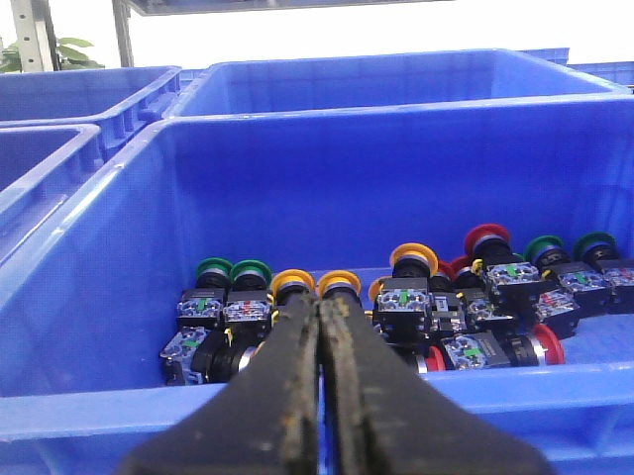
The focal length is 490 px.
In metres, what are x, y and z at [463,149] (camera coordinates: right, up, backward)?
(0.127, 0.059, -0.427)

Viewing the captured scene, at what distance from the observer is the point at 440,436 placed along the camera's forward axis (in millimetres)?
60

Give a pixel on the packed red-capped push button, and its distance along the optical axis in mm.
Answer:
[486,238], 409 mm

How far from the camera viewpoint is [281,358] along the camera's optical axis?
0.271 feet

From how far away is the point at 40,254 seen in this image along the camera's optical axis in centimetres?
21.6

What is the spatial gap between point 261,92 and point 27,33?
3.158 ft

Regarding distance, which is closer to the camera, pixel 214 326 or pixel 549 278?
pixel 214 326

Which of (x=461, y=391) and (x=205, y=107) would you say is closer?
(x=461, y=391)

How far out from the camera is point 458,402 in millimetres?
136

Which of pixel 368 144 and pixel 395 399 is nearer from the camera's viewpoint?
pixel 395 399

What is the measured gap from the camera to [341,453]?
80 mm

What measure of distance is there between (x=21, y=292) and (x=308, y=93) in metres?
0.56

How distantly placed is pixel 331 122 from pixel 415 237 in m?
0.14

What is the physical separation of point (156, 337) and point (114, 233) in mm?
92

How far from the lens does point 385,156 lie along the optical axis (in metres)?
0.42

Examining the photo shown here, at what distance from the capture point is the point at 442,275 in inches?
16.00

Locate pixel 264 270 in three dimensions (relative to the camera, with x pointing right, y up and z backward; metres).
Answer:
(-0.048, -0.047, -0.430)

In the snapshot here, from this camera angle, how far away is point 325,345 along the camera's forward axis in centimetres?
10.6
